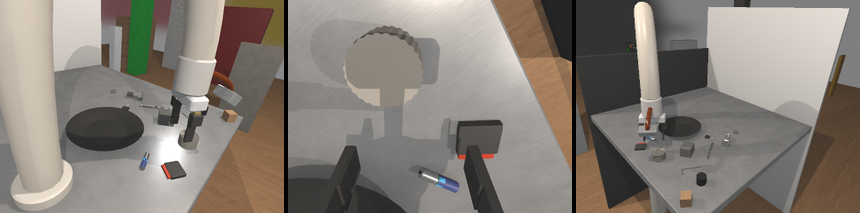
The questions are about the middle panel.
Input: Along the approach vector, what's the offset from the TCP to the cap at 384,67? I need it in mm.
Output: I'd say 27 millimeters.
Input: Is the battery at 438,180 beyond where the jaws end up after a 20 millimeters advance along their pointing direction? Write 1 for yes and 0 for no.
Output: 1
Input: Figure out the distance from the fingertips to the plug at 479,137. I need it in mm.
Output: The gap is 77 millimeters.
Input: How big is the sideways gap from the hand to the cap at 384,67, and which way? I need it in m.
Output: It's 0.016 meters left.
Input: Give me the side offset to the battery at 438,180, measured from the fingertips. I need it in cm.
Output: I'd say 2.3 centimeters right.
